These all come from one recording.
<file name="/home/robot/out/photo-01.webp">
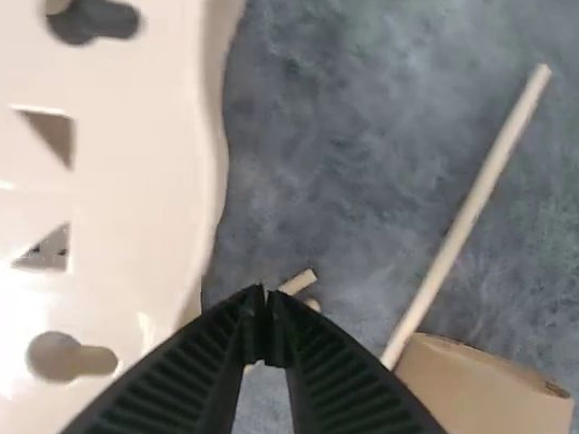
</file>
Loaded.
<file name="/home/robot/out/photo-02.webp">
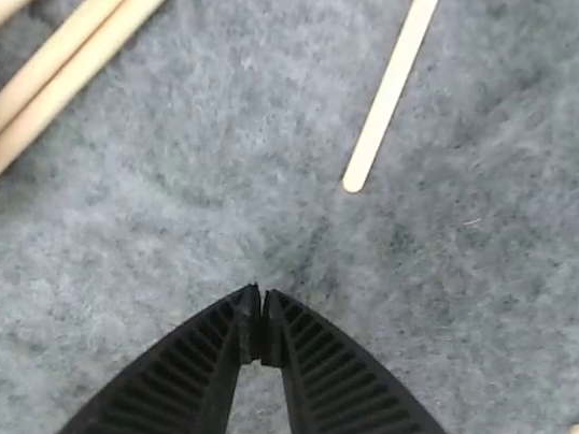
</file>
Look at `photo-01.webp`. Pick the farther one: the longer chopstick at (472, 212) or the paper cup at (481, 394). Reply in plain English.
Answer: The longer chopstick is further.
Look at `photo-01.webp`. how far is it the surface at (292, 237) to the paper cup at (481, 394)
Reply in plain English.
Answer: Around 80 mm, point to point.
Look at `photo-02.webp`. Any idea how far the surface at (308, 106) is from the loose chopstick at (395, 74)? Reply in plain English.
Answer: Estimated: 24 mm.
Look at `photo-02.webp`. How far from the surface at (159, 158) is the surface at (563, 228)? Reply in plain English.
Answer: About 114 mm, straight-line.
